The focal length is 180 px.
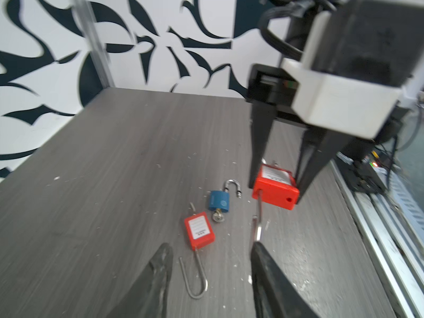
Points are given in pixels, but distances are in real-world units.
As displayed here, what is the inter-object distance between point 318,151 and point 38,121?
63.7cm

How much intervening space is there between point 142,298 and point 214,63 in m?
0.671

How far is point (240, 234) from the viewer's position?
313mm

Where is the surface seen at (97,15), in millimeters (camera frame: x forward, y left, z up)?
(556, 373, 438)

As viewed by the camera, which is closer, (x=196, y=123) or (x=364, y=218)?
(x=364, y=218)

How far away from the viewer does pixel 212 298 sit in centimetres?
25.4

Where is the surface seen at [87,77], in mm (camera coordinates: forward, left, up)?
(606, 434, 266)

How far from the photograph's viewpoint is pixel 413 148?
0.462 m

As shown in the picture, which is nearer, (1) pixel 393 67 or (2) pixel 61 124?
(1) pixel 393 67

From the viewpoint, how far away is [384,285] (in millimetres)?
274

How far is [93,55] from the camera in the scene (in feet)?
2.020

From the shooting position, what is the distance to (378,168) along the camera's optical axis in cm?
41.6

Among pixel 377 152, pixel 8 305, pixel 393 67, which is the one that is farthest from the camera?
pixel 377 152

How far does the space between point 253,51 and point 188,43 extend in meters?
0.223

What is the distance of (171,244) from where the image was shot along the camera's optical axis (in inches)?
11.76

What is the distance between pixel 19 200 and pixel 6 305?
0.178 m

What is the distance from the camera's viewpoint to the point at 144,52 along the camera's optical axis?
2.039 ft
